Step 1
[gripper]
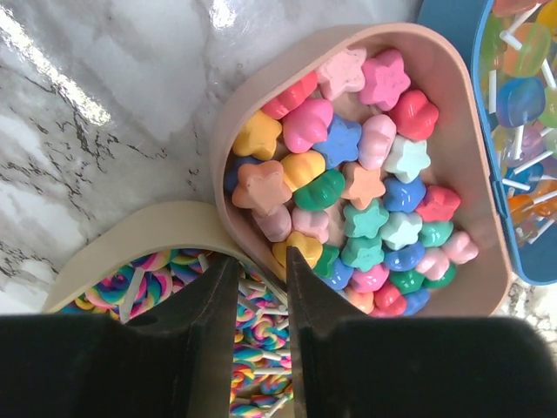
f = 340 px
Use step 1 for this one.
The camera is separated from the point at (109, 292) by 0.139 m.
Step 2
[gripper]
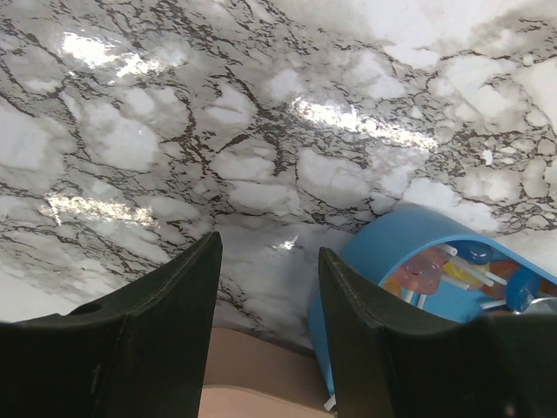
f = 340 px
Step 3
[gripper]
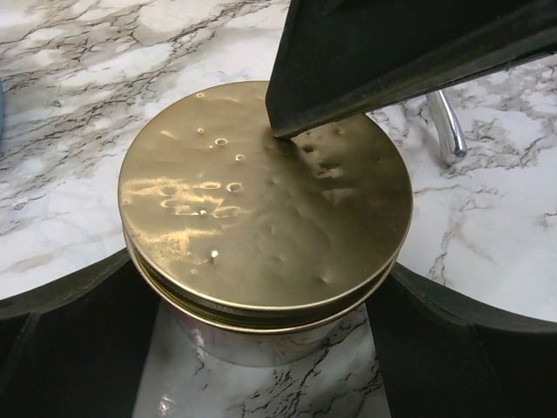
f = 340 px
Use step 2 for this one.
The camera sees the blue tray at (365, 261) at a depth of 0.149 m.
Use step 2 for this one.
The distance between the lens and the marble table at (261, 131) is 0.148 m.
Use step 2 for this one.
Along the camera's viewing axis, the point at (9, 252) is 0.144 m out.
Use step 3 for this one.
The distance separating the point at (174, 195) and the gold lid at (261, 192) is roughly 0.023 m.
